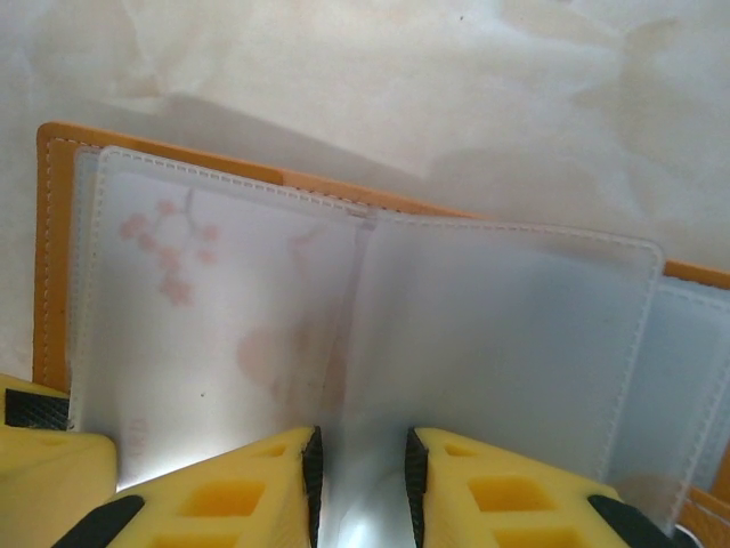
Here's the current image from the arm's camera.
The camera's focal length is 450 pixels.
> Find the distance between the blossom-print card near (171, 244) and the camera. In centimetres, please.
Around 9.3 centimetres.
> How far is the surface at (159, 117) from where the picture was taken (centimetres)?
Depth: 10.1 centimetres.
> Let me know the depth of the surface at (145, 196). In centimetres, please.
I'd say 9.4 centimetres.
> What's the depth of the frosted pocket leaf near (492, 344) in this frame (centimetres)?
It's about 7.8 centimetres away.
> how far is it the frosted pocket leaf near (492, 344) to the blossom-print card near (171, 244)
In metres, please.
About 0.067 metres apart.
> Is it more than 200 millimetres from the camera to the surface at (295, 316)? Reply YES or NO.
NO
